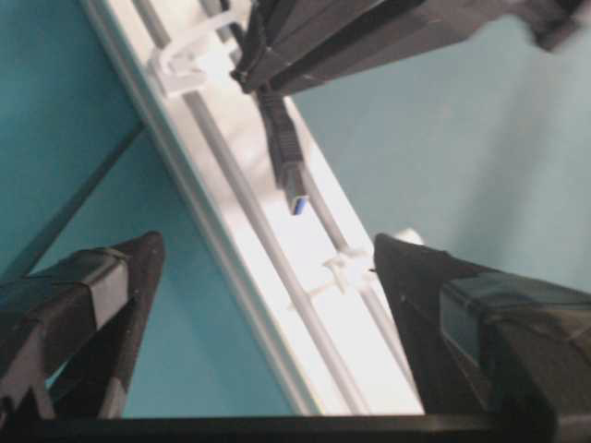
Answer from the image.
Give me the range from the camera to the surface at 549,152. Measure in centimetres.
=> 35.9 centimetres.
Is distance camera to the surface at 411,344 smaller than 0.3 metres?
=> Yep.
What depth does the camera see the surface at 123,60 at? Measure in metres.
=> 0.262 metres.
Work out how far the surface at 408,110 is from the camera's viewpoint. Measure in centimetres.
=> 32.9 centimetres.
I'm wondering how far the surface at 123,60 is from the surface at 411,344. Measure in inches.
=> 7.4 inches.
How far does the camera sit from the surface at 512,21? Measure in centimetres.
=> 38.3 centimetres.
